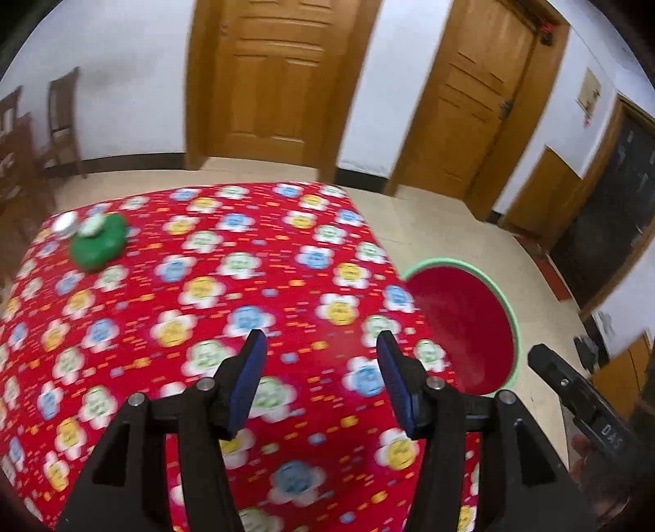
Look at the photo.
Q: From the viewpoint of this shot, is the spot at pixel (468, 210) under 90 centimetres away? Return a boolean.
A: false
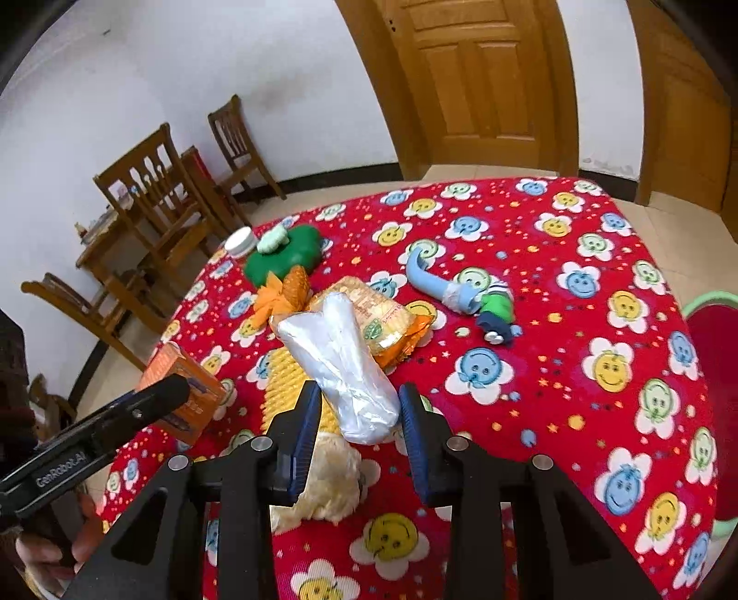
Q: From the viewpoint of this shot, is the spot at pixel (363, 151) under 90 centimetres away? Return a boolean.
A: false
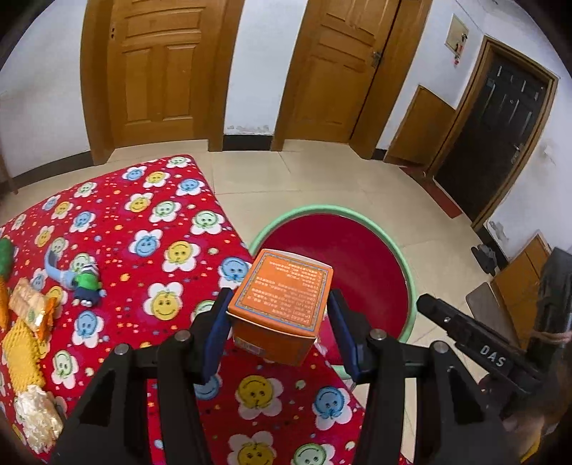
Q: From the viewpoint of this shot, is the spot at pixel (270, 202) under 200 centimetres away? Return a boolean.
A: true
